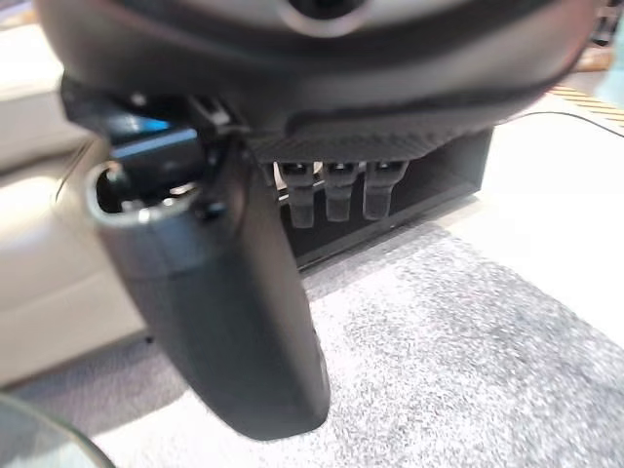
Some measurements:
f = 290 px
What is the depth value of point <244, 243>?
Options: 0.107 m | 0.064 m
0.064 m
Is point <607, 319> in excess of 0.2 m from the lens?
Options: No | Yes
Yes
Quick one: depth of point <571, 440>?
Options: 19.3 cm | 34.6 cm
34.6 cm
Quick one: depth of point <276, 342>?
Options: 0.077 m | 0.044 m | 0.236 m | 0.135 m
0.077 m
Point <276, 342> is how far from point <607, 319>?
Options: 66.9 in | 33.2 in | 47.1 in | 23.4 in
23.4 in
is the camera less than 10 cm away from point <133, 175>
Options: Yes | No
Yes
